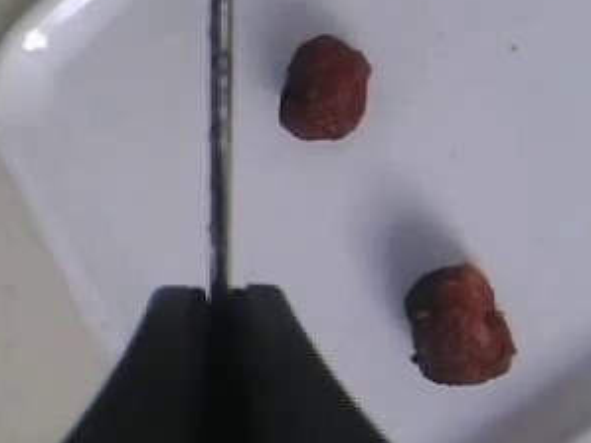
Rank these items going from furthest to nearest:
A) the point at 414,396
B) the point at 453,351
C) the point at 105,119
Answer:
the point at 105,119 → the point at 414,396 → the point at 453,351

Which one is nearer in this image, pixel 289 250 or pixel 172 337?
pixel 172 337

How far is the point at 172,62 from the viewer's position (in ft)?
0.926

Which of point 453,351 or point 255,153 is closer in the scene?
point 453,351

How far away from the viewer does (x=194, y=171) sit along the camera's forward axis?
0.274m

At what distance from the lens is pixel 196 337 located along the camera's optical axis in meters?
0.103

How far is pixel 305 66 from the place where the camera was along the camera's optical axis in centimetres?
24.5

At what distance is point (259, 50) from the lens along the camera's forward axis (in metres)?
0.272

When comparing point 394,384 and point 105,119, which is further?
point 105,119

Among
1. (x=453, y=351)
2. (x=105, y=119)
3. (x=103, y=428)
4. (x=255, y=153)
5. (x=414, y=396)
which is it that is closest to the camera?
(x=103, y=428)

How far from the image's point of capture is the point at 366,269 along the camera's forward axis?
0.251 m

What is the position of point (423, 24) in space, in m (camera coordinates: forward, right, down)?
(0.255, 0.034, -0.052)

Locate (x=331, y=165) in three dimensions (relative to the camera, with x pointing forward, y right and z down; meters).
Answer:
(0.259, 0.009, -0.015)

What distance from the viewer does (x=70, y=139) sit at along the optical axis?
0.292m

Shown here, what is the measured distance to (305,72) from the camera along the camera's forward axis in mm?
244

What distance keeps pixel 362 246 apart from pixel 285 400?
6.38 inches

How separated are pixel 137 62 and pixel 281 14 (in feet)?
0.157

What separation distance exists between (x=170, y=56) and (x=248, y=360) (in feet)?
0.646

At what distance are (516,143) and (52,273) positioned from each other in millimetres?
138

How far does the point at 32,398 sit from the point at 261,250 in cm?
8.2

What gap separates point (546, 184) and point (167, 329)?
0.506 feet

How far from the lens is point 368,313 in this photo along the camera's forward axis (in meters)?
0.249

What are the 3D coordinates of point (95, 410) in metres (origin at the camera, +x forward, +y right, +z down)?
(0.089, -0.018, 0.017)
